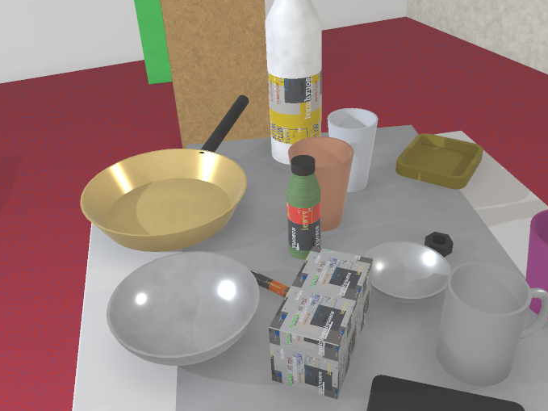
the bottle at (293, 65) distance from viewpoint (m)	0.847
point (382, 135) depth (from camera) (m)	1.025
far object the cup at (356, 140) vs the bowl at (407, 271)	cup
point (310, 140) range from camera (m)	0.783
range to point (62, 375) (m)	1.708
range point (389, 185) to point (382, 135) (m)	0.177
